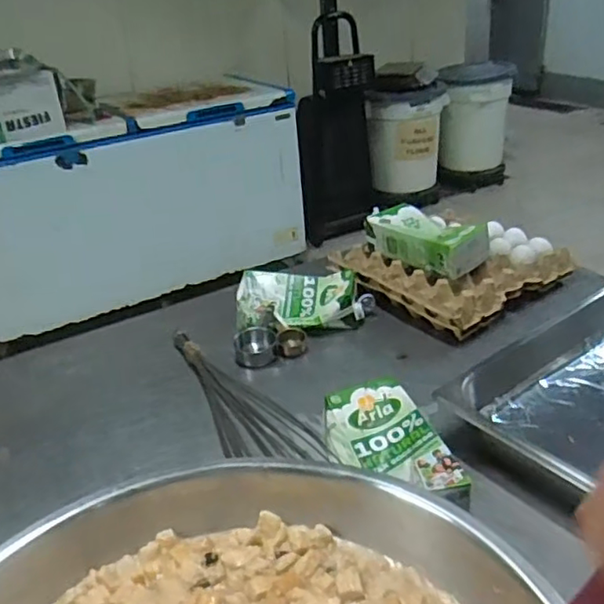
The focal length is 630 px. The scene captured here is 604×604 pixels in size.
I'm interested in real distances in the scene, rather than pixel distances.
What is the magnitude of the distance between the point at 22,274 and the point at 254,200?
0.923m

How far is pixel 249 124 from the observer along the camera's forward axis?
2417 mm

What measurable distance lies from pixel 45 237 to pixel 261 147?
878mm

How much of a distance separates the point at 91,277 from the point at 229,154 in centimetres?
71.2

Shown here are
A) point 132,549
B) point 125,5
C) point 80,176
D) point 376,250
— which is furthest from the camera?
point 125,5

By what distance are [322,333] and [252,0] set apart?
2.161m

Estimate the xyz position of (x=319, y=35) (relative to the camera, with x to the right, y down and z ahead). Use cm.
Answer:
(7.5, -113.8, 268.4)

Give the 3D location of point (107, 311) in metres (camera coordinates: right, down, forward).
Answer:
(-0.766, 0.039, 2.467)

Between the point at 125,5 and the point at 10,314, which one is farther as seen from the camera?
the point at 125,5

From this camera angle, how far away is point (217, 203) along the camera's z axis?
8.257ft

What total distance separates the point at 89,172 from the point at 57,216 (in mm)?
191

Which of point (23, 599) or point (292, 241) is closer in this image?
point (23, 599)

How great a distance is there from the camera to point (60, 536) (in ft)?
1.645

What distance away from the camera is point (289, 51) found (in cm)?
272.7

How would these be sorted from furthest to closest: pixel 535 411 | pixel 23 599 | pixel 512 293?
pixel 512 293 > pixel 535 411 > pixel 23 599

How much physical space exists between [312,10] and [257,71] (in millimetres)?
354

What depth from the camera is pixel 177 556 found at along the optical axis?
51.6cm

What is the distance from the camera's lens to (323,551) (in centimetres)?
50.8

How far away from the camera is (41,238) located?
2238 mm

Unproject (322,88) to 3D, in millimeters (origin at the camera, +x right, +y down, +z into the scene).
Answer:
(89, -956, 2808)

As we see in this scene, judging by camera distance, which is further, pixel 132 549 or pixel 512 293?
pixel 512 293

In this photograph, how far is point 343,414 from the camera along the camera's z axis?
0.714m

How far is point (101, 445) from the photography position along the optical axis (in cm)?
77.7
